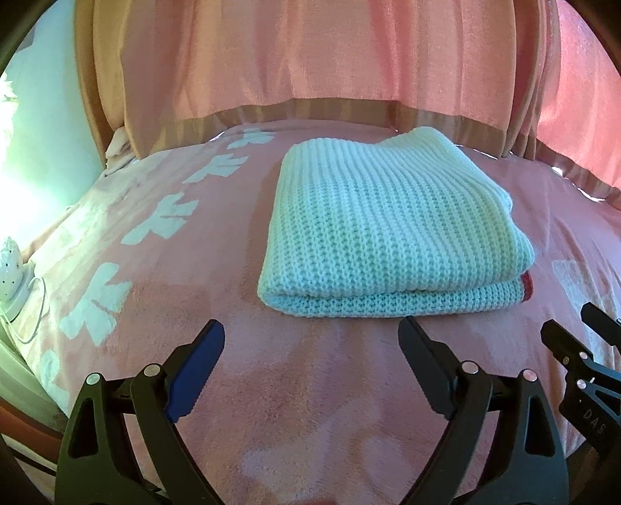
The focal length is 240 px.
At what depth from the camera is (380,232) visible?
0.144 m

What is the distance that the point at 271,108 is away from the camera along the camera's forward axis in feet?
1.513

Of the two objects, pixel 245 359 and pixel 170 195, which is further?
pixel 170 195

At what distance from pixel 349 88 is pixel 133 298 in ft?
1.711

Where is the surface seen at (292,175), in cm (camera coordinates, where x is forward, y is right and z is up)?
(20.4, -1.5, 6.7)

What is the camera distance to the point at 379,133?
0.461 m

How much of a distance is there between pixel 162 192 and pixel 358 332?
354mm

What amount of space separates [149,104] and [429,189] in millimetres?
553

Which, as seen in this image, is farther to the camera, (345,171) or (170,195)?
(170,195)

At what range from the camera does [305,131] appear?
480 mm

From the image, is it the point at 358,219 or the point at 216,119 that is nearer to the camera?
the point at 358,219

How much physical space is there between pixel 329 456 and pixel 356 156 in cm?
23.9

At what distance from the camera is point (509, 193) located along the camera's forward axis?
0.940 feet

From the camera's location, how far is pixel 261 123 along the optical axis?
0.486 metres

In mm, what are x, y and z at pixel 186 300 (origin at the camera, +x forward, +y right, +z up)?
(176, -100, -40)

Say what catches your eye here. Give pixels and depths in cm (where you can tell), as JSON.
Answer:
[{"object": "cord", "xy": [44, 297]}, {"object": "pink bedspread", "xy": [194, 303], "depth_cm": 17.4}, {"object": "pale mint knitted garment", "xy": [384, 229], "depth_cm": 14.5}, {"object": "tan band", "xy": [311, 112]}]

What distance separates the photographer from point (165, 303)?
0.570 ft

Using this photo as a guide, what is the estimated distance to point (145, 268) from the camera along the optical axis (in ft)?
0.671
